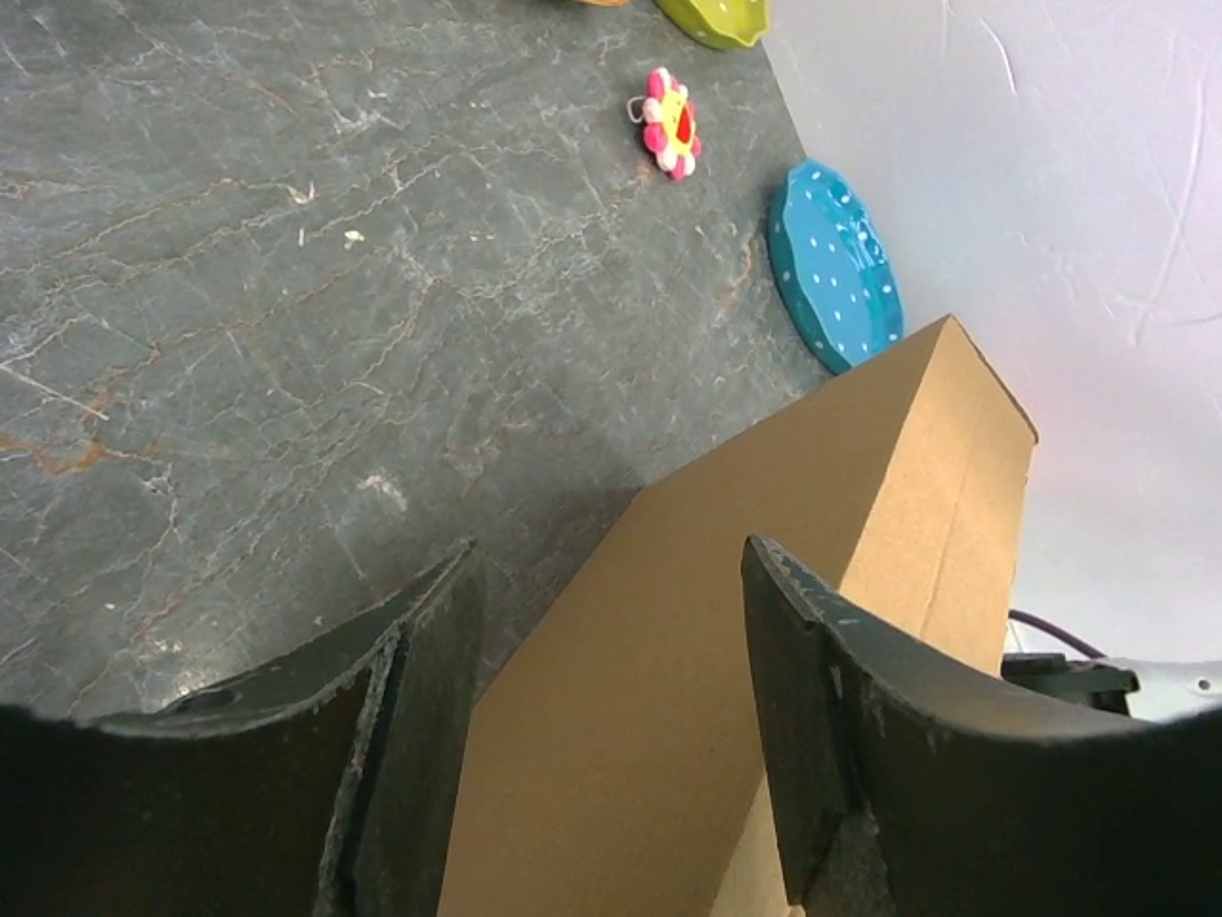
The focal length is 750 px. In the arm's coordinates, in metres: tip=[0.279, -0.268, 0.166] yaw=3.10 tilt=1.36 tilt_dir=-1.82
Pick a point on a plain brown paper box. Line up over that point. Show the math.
Plain brown paper box: at (613, 797)
Going straight down, the gripper lands at: (293, 644)
Offset right in the image ≈ 0.026 m
Offset up in the image ≈ -0.046 m
Image right, in the arm's axes = (cos(yaw), sin(yaw)) = (cos(3.10), sin(3.10)) = (-0.999, 0.042)
Image up, in the arm's axes = (-sin(yaw), cos(yaw)) = (-0.042, -0.999)
Move = offset right · image right + offset up · image up = 0.026 · (-0.999, 0.042) + (-0.046) · (-0.042, -0.999) = (-0.024, 0.047) m
New position = tip + move = (0.279, -0.268) + (-0.024, 0.047) = (0.255, -0.221) m
Distance to move = √((-0.024)² + 0.047²) = 0.053 m
Lined up before moving (within 0.02 m)? 0.053 ≥ 0.02, so no
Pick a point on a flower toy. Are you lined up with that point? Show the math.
Flower toy: at (669, 113)
Going straight down, the gripper lands at: (293, 644)
Offset right in the image ≈ 0.168 m
Offset up in the image ≈ 0.345 m
Image right, in the arm's axes = (cos(yaw), sin(yaw)) = (cos(3.10), sin(3.10)) = (-0.999, 0.042)
Image up, in the arm's axes = (-sin(yaw), cos(yaw)) = (-0.042, -0.999)
Move = offset right · image right + offset up · image up = 0.168 · (-0.999, 0.042) + 0.345 · (-0.042, -0.999) = (-0.182, -0.338) m
New position = tip + move = (0.279, -0.268) + (-0.182, -0.338) = (0.097, -0.606) m
Distance to move = √((-0.182)² + (-0.338)²) = 0.384 m
Lined up (within 0.02 m)? 0.384 ≥ 0.02, so no
